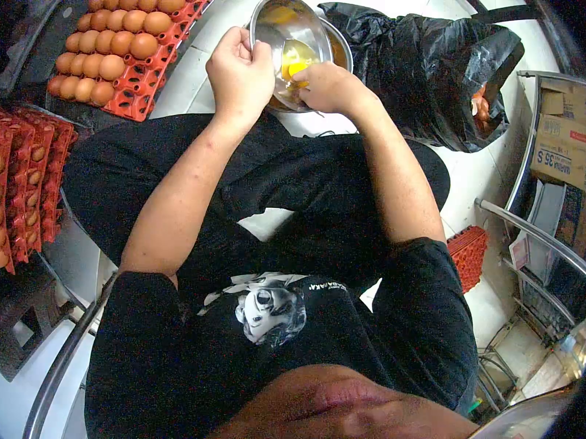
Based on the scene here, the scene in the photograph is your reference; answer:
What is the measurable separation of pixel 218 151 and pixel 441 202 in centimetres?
41.8

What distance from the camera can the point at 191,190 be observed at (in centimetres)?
25.3

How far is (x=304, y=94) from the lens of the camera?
335mm

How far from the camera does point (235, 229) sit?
0.506m

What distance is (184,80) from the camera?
0.418 m

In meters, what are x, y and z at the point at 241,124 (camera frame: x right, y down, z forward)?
(-0.059, -0.112, 0.243)

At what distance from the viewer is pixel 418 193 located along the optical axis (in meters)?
0.304

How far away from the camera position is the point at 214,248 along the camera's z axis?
18.71 inches

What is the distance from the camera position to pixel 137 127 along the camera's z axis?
0.274m

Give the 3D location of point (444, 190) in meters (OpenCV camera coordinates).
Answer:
(0.315, -0.059, 0.389)

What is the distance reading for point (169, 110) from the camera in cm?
43.6

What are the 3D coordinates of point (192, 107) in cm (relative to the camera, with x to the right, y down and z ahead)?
(-23.8, -27.7, 46.4)

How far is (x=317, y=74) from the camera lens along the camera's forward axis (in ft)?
0.960

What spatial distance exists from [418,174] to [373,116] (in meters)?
0.111
